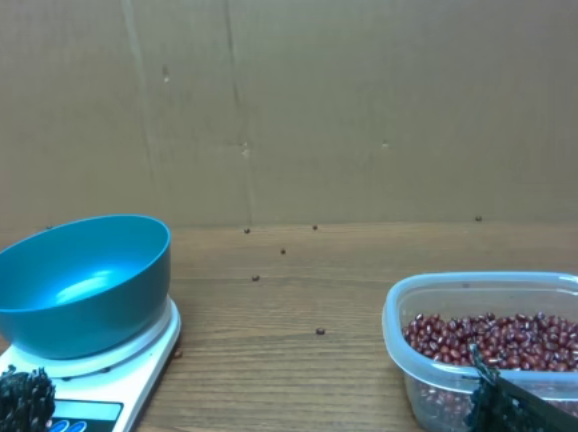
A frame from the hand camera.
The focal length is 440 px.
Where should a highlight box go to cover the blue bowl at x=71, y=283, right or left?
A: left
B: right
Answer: A
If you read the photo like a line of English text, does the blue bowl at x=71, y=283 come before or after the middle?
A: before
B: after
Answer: A
